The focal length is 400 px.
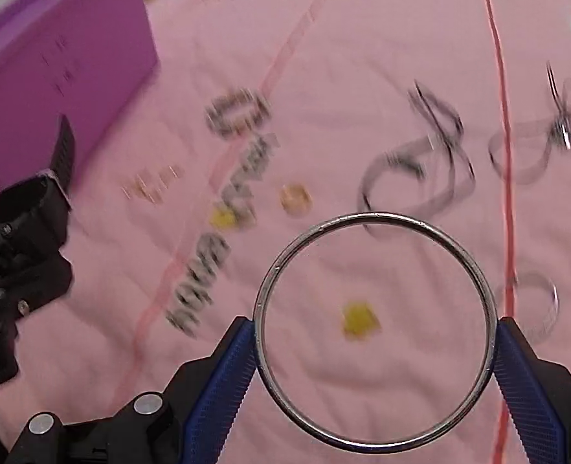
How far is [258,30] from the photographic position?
0.495 meters

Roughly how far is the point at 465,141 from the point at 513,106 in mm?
76

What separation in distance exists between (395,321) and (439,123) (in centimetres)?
19.0

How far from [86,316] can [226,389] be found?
24.9 cm

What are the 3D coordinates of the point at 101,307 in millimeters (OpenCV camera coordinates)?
(-150, 59, 292)

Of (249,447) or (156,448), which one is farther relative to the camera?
(249,447)

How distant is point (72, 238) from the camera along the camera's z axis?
346mm

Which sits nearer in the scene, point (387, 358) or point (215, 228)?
point (387, 358)

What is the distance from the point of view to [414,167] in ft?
0.993

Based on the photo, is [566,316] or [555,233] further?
[555,233]

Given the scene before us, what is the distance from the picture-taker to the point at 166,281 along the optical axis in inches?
11.63

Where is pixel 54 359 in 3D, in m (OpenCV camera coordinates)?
(-0.195, 0.100, 0.274)

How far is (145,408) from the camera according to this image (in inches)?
2.99

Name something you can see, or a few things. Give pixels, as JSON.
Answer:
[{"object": "big silver bangle", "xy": [374, 332]}, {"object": "small silver ring", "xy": [540, 301]}]

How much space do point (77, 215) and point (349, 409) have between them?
1.027ft

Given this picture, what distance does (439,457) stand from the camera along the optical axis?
18.2 centimetres

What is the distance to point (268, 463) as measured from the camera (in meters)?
0.203

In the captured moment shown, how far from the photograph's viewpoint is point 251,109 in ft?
1.296
